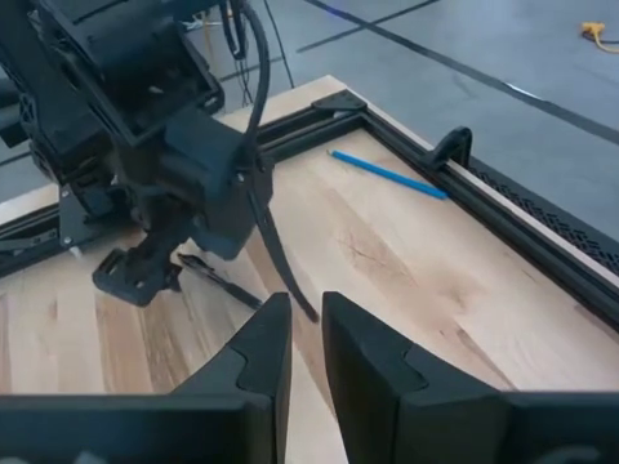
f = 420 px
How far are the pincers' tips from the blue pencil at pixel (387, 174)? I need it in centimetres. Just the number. 42.8
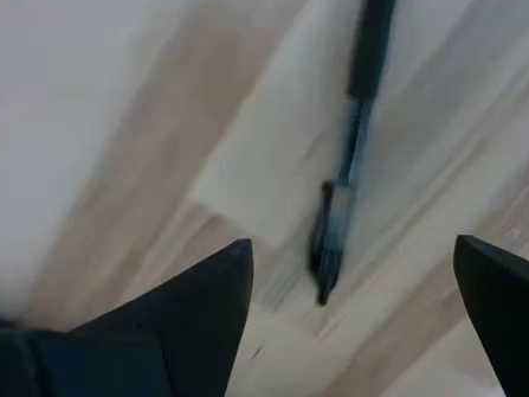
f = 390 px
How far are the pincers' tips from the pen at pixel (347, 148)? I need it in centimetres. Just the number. 5.0
